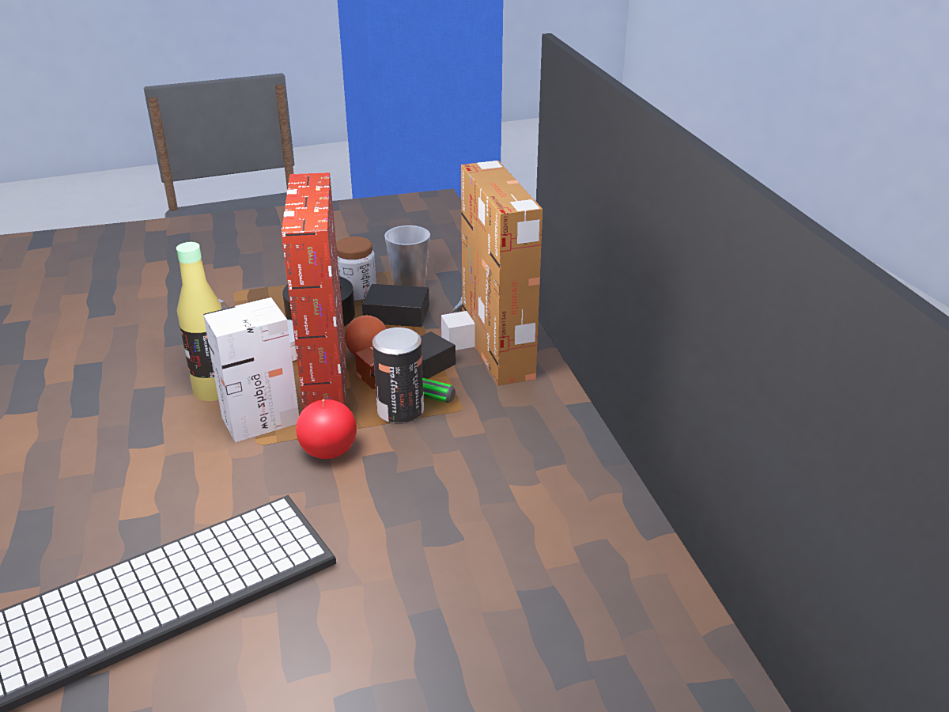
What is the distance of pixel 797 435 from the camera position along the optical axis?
3.861 ft

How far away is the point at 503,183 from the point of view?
4.312ft

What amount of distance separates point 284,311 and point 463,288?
0.32m

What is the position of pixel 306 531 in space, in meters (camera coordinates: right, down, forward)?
(-0.197, 0.205, 1.085)

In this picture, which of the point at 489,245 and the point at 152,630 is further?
the point at 489,245

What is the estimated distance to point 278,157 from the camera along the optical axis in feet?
9.82

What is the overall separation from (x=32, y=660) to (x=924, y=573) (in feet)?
3.02

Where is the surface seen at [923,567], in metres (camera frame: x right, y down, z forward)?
(0.473, 0.223, 0.976)

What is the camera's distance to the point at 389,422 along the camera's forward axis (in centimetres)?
128.7

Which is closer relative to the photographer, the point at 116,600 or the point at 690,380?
the point at 116,600

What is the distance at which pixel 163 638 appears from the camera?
0.96 meters

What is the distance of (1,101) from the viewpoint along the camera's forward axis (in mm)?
4203

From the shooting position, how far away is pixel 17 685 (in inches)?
35.52

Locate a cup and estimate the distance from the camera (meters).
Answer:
(408,255), 1.553 meters

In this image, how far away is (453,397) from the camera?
1.33 m

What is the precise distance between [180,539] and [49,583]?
5.77 inches

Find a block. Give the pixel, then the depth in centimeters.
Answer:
(459, 330), 143.8 centimeters

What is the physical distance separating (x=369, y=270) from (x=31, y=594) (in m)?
0.75

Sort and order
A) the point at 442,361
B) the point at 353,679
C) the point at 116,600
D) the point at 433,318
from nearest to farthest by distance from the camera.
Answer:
the point at 353,679 < the point at 116,600 < the point at 442,361 < the point at 433,318
